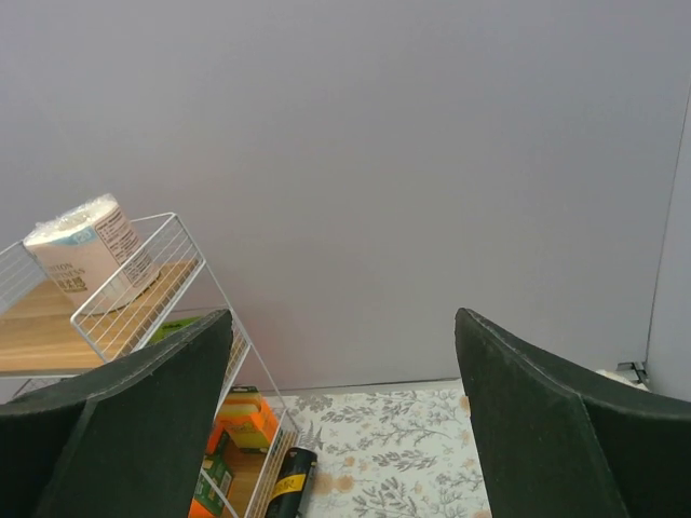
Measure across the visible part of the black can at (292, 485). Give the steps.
Real size ≈ 4.8 cm
Opposite edges: (276, 480), (305, 489)
Size in the image = √((305 - 276)² + (489 - 480)²) = 30 px
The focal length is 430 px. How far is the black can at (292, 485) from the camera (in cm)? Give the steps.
Distance from the camera = focal length × real size / size in the image = 430 × 4.8 / 30 = 68.8 cm
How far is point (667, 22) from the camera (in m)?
0.44
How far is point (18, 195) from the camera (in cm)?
71.7
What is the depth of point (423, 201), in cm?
60.2
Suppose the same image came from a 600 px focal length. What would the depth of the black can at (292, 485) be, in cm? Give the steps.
Distance from the camera = focal length × real size / size in the image = 600 × 4.8 / 30 = 96.0 cm
